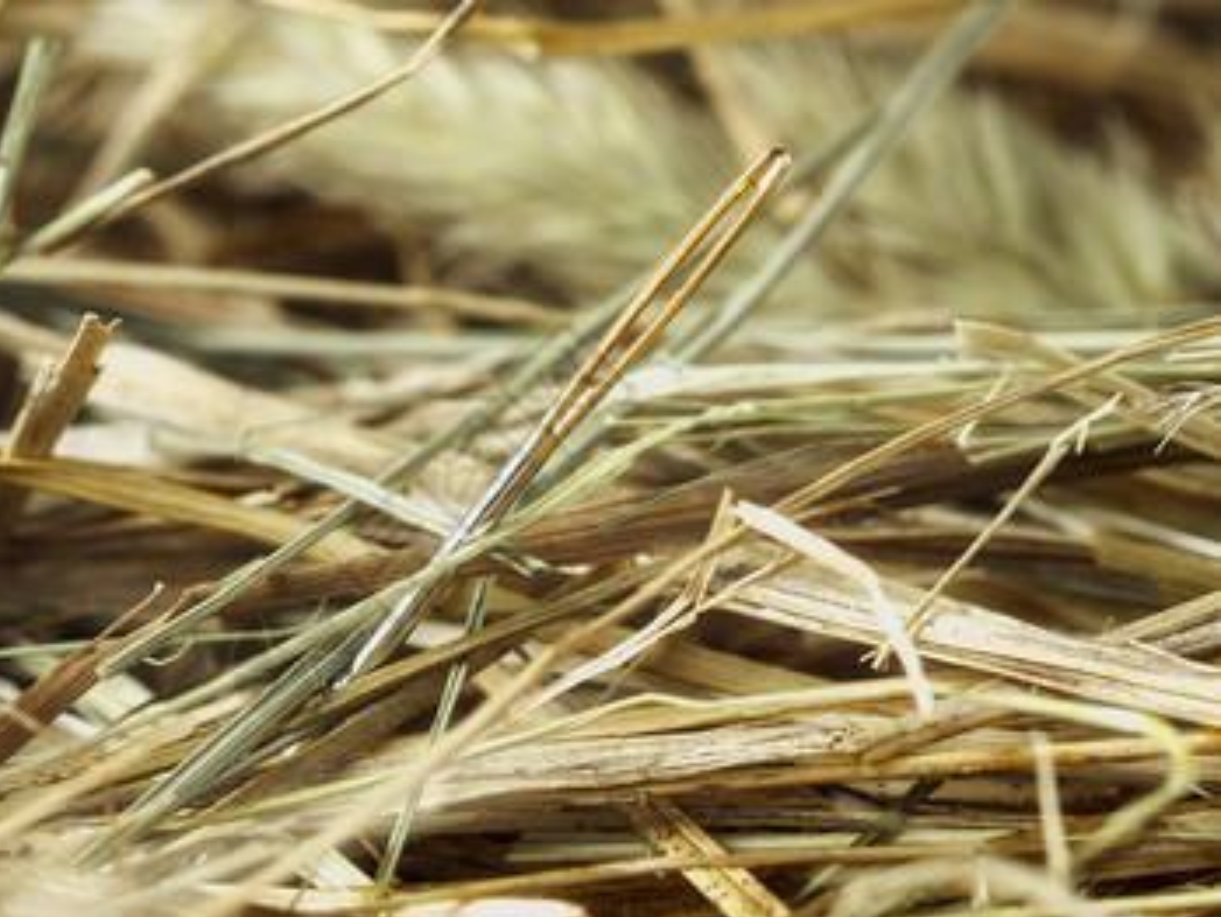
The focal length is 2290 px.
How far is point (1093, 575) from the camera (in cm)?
12.8
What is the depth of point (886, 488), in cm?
12.2
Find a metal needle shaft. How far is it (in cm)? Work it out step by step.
Position in the image: (582, 397)
Opposite edges: (344, 684), (778, 152)
Apparent span = √((778 − 344)² + (684 − 152)²) = 687 px
Actual span ≈ 3.5 cm
Depth = focal length × actual span ÷ apparent span = 2290 × 3.5 ÷ 687 = 11.7 cm
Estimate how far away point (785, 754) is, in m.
0.111
